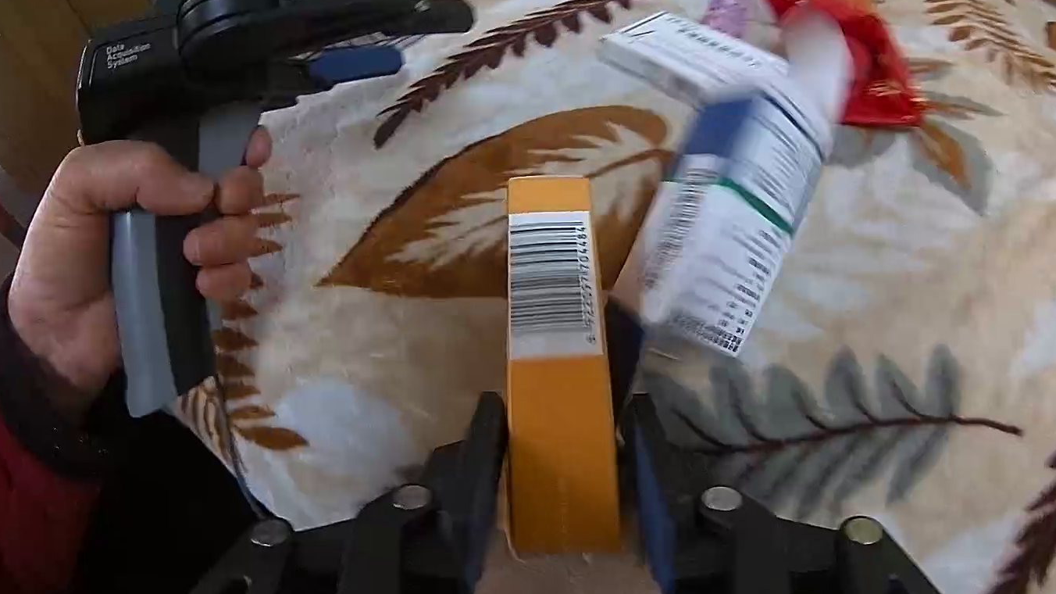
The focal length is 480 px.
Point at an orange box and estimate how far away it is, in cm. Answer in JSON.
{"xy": [559, 364], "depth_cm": 11.3}
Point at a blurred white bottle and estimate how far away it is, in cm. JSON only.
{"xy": [733, 225], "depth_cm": 13.5}
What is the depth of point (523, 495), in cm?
10.0
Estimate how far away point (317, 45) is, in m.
0.15
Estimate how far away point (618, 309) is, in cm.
14.3
